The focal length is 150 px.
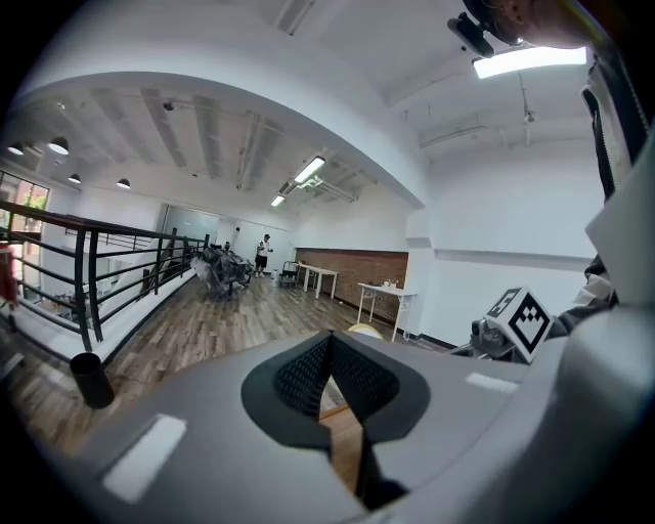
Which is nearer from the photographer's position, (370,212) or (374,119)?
(374,119)

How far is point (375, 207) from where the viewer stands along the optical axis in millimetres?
3414

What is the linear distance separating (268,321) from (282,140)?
3540 millimetres

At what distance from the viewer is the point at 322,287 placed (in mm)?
4747

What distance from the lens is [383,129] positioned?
5.016 feet

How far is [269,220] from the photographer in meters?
5.76

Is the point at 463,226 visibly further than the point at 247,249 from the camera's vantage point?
No

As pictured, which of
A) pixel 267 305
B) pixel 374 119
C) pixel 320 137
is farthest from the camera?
pixel 267 305

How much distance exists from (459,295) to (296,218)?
5.77 metres

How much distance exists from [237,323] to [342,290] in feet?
8.97

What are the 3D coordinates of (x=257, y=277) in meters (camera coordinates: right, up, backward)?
(-2.615, -0.746, -5.233)

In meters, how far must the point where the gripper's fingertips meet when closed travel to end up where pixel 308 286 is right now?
5.26

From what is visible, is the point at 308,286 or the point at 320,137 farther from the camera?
the point at 308,286

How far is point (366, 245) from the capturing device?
347.4cm

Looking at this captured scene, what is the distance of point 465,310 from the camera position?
174.4 cm

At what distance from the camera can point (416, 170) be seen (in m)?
1.97

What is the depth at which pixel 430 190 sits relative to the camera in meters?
2.25

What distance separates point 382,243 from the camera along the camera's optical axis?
313.4cm

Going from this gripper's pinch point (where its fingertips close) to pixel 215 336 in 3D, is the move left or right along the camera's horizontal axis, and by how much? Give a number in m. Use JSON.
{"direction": "left", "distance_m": 1.275}

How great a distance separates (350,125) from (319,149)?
1.87 m

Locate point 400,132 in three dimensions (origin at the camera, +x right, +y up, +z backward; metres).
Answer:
(1.015, 1.796, -1.747)

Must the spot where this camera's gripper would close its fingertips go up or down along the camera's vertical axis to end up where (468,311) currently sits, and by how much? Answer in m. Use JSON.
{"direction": "down", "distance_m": 0.728}

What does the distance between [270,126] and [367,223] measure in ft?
9.37

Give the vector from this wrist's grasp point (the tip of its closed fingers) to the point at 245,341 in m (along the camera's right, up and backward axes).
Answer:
(-0.947, -0.880, -1.350)

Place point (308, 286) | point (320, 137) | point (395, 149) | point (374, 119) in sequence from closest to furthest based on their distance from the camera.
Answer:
point (320, 137)
point (374, 119)
point (395, 149)
point (308, 286)

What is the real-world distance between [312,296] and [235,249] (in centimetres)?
354.7

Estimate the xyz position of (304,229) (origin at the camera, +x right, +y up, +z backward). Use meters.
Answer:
(-1.037, 1.119, -6.162)
